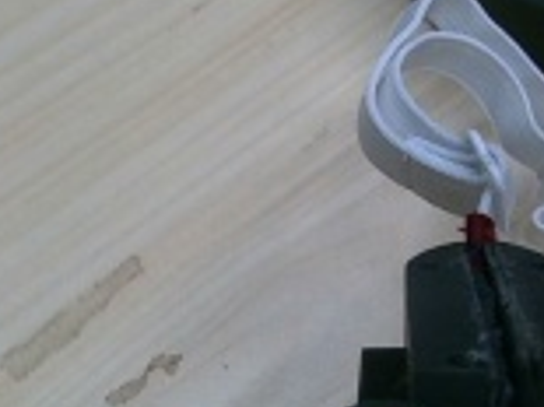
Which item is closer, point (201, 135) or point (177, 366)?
point (177, 366)

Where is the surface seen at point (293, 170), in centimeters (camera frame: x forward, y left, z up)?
(19.2, -0.6, 0.8)

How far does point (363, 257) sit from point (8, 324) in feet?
0.276

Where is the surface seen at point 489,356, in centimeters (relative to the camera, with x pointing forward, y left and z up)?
(7.9, -2.3, -1.6)

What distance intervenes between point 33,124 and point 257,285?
81mm

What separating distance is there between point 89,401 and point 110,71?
0.301ft

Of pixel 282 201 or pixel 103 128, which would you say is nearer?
pixel 282 201

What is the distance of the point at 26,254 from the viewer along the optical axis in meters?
0.198

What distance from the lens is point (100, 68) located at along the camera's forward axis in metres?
0.223

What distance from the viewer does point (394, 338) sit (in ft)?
0.538

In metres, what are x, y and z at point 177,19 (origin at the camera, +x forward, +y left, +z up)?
(0.225, 0.025, 0.051)

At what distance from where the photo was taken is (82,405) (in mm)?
175

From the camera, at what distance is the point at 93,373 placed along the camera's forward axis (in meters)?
0.178

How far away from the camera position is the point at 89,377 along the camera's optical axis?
0.178 metres

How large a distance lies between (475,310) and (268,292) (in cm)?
9.1

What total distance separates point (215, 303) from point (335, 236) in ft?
0.103

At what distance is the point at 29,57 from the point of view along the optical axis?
0.230 meters

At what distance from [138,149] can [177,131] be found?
11 mm

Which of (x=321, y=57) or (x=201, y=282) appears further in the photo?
(x=321, y=57)

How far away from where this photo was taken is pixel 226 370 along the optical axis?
170 millimetres

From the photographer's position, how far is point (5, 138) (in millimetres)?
218
